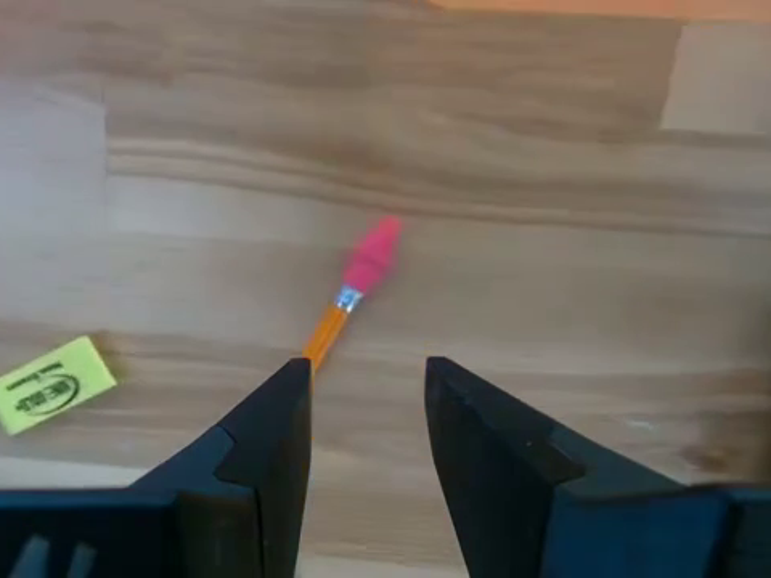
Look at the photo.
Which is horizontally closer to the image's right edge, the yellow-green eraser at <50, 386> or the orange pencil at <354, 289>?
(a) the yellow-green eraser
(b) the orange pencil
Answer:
b
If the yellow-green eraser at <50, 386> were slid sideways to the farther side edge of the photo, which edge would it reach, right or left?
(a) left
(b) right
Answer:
b
